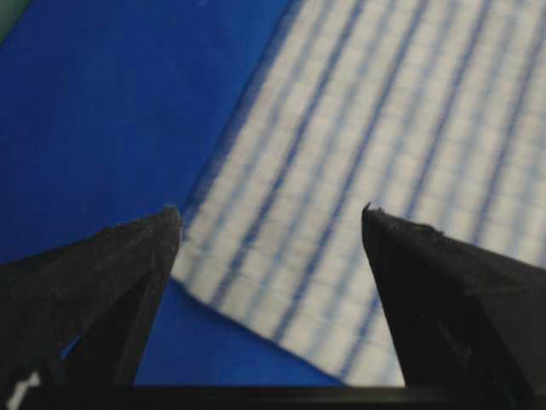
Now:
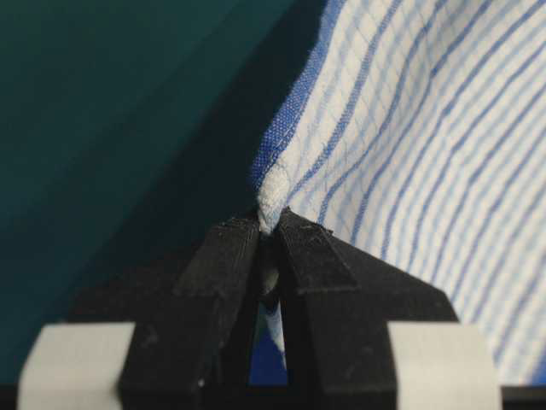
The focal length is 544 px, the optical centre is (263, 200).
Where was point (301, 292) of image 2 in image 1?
on the gripper
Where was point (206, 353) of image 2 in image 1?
on the gripper
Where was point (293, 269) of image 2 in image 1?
on the gripper
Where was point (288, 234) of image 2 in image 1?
on the gripper
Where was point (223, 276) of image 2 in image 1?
on the gripper
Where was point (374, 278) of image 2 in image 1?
on the gripper
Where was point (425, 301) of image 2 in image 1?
on the gripper
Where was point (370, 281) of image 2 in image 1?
on the gripper
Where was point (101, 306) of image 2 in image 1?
on the gripper
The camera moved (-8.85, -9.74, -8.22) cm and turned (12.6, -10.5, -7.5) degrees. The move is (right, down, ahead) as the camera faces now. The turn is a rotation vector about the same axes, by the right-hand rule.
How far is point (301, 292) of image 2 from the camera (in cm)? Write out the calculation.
In image 1: it moves with the camera, so can't triangulate
Depth by eye ~ 9.8 cm
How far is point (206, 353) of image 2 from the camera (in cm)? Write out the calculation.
In image 1: it moves with the camera, so can't triangulate
Depth by eye ~ 8.0 cm
